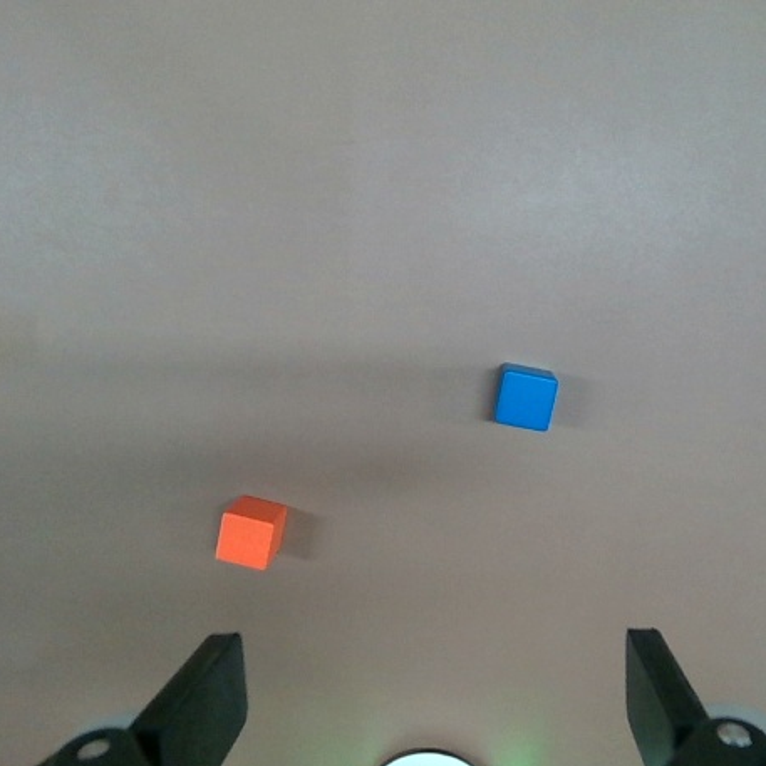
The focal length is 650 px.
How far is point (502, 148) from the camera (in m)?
0.589
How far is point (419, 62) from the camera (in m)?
0.574
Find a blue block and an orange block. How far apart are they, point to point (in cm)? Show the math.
Blue block: pixel (525, 401), depth ≈ 59.0 cm
Orange block: pixel (252, 523), depth ≈ 61.3 cm
Gap across the image ≈ 28.2 cm
Depth gap = 61.3 - 59.0 = 2.3 cm
Total distance = √(gap across the image² + depth gap²) = √(28.2² + 2.3²) = 28.3 cm
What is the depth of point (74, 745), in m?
0.103
